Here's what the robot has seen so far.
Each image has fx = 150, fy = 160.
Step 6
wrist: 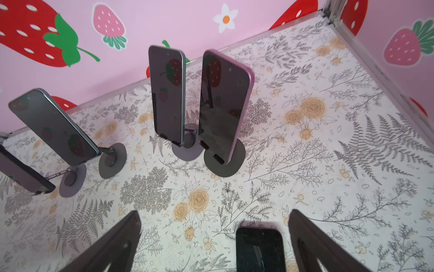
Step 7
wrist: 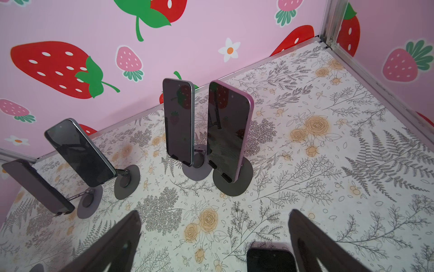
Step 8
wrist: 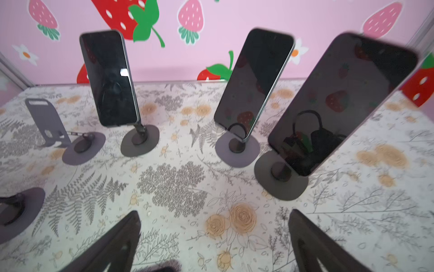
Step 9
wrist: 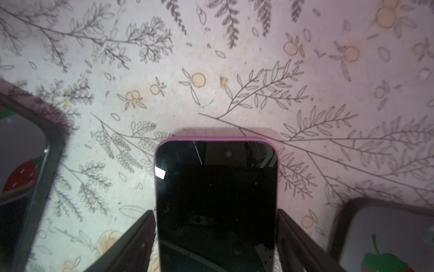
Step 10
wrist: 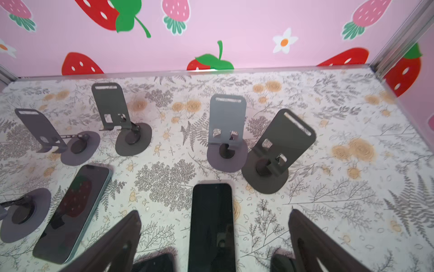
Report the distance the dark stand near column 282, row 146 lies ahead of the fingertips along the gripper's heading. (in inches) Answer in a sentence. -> Measured along the approach axis, the fingertips are short of the dark stand near column 282, row 146 by 4.9 inches.
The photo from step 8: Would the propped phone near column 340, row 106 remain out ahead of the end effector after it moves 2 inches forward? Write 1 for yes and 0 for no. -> 1
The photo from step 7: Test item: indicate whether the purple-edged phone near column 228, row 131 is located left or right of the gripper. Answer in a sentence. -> The purple-edged phone near column 228, row 131 lies to the gripper's right.
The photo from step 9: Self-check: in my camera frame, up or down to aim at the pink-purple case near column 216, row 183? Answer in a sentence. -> To be aimed dead at the pink-purple case near column 216, row 183, I should move in my camera view up.
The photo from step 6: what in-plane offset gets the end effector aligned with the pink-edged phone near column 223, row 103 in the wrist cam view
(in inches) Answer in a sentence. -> Lining the jaws up with the pink-edged phone near column 223, row 103 requires a translation of 0.5 inches to the right and 1.3 inches up.
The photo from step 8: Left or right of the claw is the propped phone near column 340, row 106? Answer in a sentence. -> Relative to the gripper, the propped phone near column 340, row 106 is on the right.
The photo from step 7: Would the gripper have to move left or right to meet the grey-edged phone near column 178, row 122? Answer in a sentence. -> Aligning the TCP with the grey-edged phone near column 178, row 122 requires a shift to the left.
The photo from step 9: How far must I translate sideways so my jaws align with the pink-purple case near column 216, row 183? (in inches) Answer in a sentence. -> Seen from the wrist camera, the pink-purple case near column 216, row 183 is offset from the fingertips by 0.1 inches to the right.
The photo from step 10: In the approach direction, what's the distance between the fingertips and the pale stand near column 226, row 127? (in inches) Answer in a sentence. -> The forward offset of the pale stand near column 226, row 127 from the gripper's fingertips along the tool axis is 6.6 inches.
